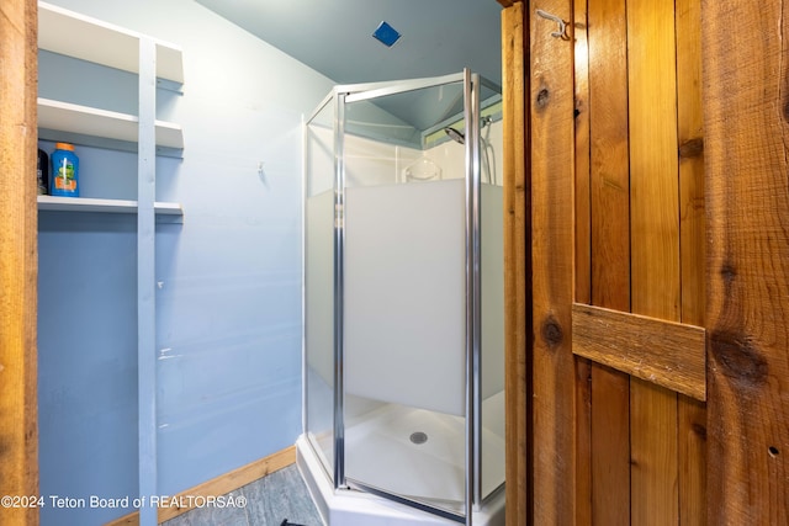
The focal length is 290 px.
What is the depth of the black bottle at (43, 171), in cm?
103.8
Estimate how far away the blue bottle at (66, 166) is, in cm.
104.6
